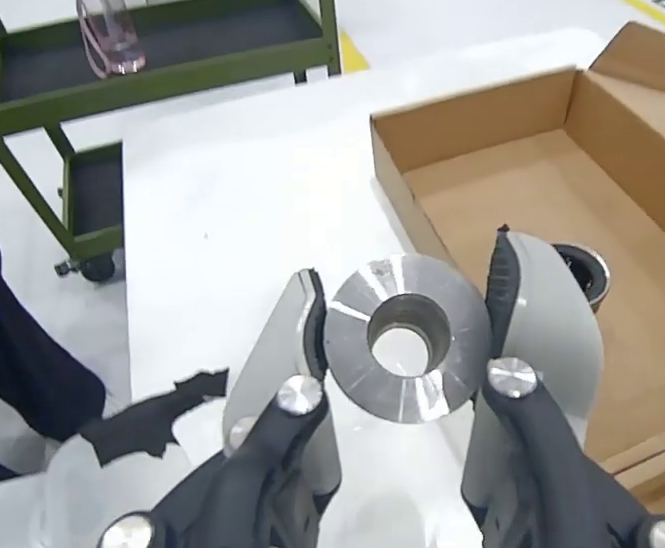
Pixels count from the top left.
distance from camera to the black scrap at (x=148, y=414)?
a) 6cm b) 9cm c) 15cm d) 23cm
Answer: d)
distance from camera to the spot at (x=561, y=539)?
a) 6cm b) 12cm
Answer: a)
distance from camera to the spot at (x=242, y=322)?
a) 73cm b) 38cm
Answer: b)
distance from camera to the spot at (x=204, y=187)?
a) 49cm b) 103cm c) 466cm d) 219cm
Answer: a)
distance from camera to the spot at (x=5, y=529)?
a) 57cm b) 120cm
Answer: a)
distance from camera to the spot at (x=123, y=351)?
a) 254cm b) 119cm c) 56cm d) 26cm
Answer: b)
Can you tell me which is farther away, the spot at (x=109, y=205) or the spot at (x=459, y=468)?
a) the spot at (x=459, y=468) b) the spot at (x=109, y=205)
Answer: b)
